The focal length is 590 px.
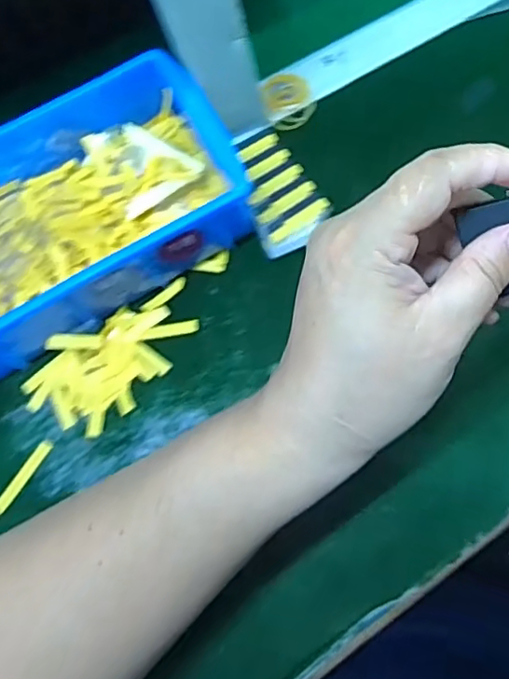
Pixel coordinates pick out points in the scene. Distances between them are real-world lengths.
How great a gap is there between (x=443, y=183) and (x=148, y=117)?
11.65 inches

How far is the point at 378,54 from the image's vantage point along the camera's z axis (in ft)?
1.39

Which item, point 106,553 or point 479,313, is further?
point 106,553

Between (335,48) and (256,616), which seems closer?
(256,616)

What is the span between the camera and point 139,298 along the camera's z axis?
1.304 ft

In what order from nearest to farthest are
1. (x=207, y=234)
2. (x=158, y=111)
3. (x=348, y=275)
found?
(x=348, y=275)
(x=207, y=234)
(x=158, y=111)

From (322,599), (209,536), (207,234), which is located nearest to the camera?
(209,536)

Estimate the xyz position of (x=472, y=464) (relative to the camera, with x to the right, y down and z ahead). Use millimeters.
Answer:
(122, 66, 335)

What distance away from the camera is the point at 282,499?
216 millimetres

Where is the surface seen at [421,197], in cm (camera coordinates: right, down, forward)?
(5.4, -4.6, 17.9)

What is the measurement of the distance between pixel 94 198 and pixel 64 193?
0.095 feet

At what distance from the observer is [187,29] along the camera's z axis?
32.8cm

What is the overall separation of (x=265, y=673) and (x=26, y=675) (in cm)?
13.1

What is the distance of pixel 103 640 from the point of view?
0.24 m

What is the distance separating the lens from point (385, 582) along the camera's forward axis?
1.072 feet

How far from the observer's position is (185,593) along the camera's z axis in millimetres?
234

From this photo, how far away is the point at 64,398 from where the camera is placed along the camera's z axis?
388 millimetres

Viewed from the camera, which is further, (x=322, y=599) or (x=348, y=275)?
(x=322, y=599)

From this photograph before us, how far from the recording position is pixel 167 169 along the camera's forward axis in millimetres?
396

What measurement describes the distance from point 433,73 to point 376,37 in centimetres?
5.8

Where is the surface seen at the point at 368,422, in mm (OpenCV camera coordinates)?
(38, 25, 199)

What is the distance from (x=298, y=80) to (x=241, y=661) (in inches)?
14.37

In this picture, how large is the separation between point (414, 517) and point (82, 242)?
0.836ft
